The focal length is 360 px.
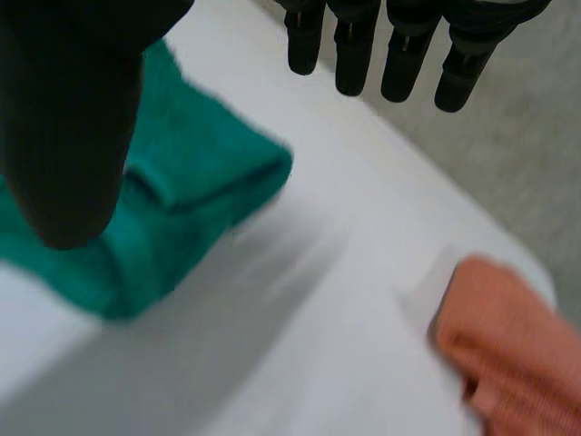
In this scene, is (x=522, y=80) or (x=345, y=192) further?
(x=522, y=80)

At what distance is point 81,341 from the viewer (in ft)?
0.609

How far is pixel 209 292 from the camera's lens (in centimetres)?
24.1

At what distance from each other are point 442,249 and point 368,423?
275mm

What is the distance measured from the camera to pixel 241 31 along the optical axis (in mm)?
562

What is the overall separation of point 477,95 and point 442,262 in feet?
1.047

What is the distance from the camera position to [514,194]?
0.610 m

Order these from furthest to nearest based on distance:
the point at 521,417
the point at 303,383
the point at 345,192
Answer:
the point at 345,192, the point at 521,417, the point at 303,383

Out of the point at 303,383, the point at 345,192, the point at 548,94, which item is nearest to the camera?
the point at 303,383

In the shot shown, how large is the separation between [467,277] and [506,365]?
0.114 m

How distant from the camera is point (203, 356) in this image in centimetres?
21.2

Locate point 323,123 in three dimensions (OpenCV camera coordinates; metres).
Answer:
(0.051, -0.129, 0.504)

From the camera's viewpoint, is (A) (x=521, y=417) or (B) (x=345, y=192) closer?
(A) (x=521, y=417)

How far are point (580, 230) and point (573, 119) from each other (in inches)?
7.23

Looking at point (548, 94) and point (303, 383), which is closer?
point (303, 383)

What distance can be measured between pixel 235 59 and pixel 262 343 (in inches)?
15.25

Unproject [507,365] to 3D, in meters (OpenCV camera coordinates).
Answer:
(0.176, 0.120, 0.283)

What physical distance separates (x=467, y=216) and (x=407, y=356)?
0.360 metres

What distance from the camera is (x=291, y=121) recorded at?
45.5 cm

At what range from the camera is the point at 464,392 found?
30.3 centimetres

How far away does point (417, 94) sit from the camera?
0.625 m

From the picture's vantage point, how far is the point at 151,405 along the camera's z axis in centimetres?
18.3

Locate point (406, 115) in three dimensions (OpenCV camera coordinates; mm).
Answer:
(216, -181, 649)
